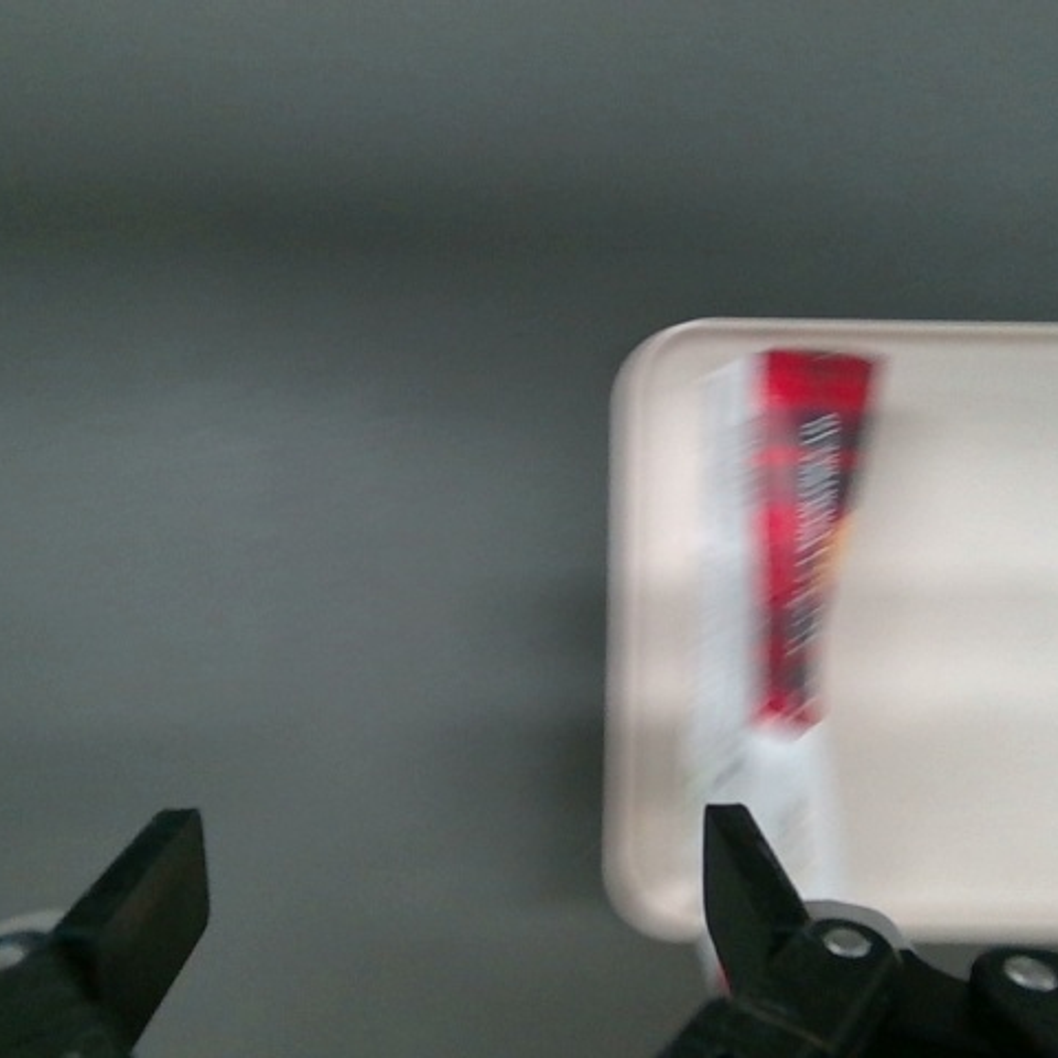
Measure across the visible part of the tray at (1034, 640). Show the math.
True size ≈ 27.2 cm
Edges: (906, 931), (911, 325)
Apparent size = sqrt((911 - 906)^2 + (931 - 325)^2) = 606 px
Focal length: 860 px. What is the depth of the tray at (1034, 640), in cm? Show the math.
Distance from the camera = focal length * true size / apparent size = 860 * 27.2 / 606 = 38.6 cm
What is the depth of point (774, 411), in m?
0.224
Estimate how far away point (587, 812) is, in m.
0.385
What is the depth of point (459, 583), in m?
0.378
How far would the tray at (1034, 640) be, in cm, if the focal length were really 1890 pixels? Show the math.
Distance from the camera = focal length * true size / apparent size = 1890 * 27.2 / 606 = 84.8 cm
